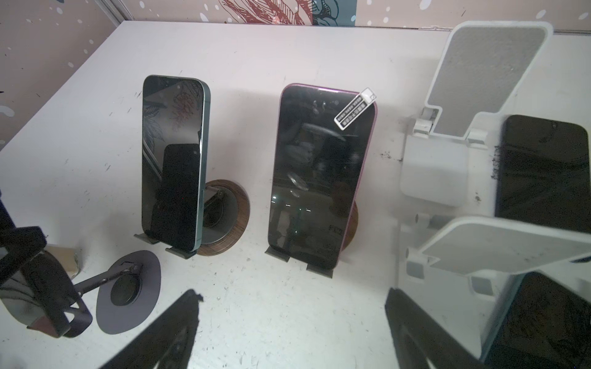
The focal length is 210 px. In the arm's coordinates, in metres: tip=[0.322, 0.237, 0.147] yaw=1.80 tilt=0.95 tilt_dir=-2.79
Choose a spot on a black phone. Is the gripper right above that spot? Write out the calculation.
Black phone: at (321, 152)
Going straight down, the gripper lands at: (313, 297)
Error right in the image ≈ 0.017 m
Error up in the image ≈ 0.092 m
Image right, in the arm's axes = (cos(yaw), sin(yaw)) = (cos(1.80), sin(1.80)) = (-0.227, 0.974)
Image up, in the arm's axes = (-sin(yaw), cos(yaw)) = (-0.974, -0.227)
Move = error right · image right + error up · image up = 0.017 · (-0.227, 0.974) + 0.092 · (-0.974, -0.227) = (-0.093, -0.004) m
Target = tip + move = (0.322, 0.237) + (-0.093, -0.004) = (0.229, 0.233) m
Distance to move = √((-0.093)² + (-0.004)²) = 0.093 m
Lined up (within 0.02 m)? 0.093 ≥ 0.02, so no
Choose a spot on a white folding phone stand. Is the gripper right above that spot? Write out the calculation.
White folding phone stand: at (491, 51)
Going straight down, the gripper lands at: (313, 297)
Error right in the image ≈ 0.160 m
Error up in the image ≈ 0.165 m
Image right, in the arm's axes = (cos(yaw), sin(yaw)) = (cos(1.80), sin(1.80)) = (-0.227, 0.974)
Image up, in the arm's axes = (-sin(yaw), cos(yaw)) = (-0.974, -0.227)
Move = error right · image right + error up · image up = 0.160 · (-0.227, 0.974) + 0.165 · (-0.974, -0.227) = (-0.197, 0.118) m
Target = tip + move = (0.322, 0.237) + (-0.197, 0.118) = (0.125, 0.355) m
Distance to move = √((-0.197)² + 0.118²) = 0.230 m
Lined up (within 0.02 m)? 0.230 ≥ 0.02, so no
